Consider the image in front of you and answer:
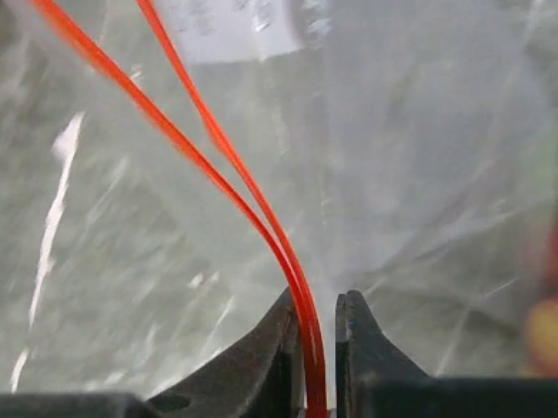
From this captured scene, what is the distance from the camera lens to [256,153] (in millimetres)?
287

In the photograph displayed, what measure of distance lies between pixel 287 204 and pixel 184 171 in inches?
2.06

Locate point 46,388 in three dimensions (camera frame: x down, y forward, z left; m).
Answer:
(0.080, 0.258, 0.102)

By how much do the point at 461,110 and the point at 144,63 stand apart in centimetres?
16.7

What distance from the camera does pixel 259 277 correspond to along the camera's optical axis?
0.896 feet

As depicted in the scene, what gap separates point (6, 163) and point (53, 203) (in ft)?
0.10

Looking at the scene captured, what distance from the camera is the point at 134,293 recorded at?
0.27 metres

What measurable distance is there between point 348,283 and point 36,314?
144 mm

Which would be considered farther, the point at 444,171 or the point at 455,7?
the point at 455,7

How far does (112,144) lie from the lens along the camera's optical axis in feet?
0.93

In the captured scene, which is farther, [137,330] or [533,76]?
[533,76]

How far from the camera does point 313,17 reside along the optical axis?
0.30 m

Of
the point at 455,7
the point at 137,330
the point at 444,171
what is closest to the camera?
the point at 137,330

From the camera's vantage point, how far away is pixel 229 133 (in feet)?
0.94

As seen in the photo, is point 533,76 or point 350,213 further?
point 533,76

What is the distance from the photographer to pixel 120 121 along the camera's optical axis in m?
0.29

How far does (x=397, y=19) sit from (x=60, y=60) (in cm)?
17.5

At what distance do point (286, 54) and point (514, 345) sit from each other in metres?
0.19

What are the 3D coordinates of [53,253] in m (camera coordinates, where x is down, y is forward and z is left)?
(0.021, 0.271, 0.103)

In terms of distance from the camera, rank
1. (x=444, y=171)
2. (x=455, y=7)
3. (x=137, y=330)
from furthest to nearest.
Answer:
(x=455, y=7)
(x=444, y=171)
(x=137, y=330)

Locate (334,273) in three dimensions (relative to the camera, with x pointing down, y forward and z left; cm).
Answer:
(3.2, 27.5, -2.8)

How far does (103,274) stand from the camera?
0.27 meters

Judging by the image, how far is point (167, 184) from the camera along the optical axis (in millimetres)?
281
